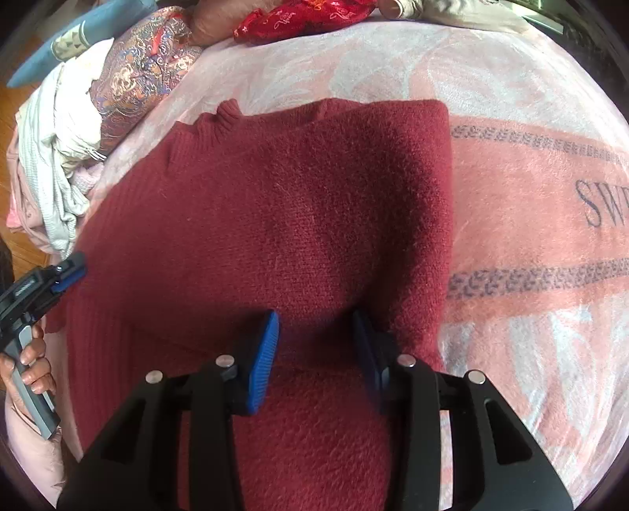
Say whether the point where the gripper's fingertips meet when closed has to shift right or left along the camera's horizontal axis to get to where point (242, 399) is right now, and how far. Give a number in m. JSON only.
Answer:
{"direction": "left", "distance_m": 0.025}

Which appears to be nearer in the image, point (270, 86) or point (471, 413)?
point (471, 413)

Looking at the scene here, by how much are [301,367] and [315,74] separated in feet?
0.879

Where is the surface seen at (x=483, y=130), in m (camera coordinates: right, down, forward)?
(0.122, -0.094, 0.126)

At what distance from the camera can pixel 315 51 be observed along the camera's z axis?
0.227 metres

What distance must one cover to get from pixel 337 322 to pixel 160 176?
25.0cm

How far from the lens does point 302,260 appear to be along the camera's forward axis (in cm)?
12.8

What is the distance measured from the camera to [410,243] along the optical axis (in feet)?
0.339

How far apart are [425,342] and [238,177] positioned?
158mm

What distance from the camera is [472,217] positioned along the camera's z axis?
0.114 metres

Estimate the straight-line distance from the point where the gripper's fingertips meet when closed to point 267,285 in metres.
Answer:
0.035

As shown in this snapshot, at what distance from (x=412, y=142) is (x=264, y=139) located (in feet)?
0.379

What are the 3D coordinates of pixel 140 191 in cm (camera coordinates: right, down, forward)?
(-21.2, -8.1, 22.8)

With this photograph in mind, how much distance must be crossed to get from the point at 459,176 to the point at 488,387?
118mm

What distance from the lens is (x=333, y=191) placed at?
0.130 metres

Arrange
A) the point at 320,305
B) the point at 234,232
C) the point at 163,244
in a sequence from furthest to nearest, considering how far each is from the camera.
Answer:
the point at 163,244 → the point at 234,232 → the point at 320,305

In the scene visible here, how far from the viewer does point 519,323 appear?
89mm

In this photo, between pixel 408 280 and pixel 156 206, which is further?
pixel 156 206

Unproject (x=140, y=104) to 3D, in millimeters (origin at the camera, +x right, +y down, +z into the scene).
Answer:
(-309, -272, 274)

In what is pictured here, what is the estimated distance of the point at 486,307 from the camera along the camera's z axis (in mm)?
99

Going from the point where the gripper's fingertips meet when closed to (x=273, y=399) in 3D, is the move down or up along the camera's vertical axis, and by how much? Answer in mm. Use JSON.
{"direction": "down", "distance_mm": 40}

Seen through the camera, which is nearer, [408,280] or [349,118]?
[408,280]

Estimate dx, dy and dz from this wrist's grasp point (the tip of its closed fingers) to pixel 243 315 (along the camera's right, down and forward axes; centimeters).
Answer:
(-4.3, -0.4, 0.2)

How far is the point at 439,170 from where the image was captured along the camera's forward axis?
10.6 cm

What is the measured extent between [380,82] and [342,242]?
0.164 meters

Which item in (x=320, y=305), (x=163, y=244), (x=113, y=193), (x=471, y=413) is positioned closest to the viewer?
(x=471, y=413)

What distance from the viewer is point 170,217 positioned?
17.6 centimetres
